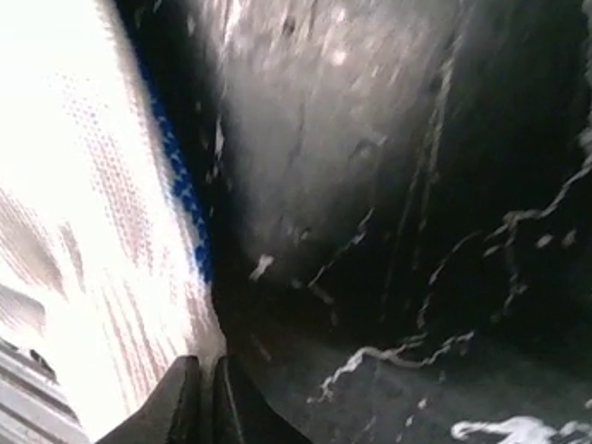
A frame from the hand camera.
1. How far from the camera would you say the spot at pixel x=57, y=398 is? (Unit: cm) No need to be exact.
23 centimeters
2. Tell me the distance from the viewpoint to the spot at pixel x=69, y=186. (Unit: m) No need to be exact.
0.14 meters
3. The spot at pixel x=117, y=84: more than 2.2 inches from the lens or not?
yes
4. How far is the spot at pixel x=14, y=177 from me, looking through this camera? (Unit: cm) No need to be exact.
15 centimeters
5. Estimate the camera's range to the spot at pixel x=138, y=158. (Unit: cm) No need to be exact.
13 centimeters
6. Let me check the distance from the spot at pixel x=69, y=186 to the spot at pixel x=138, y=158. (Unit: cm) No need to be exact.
2 centimeters
